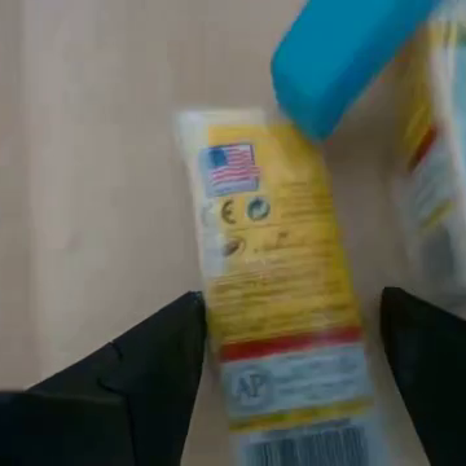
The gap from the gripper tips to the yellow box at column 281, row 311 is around 10 millimetres.
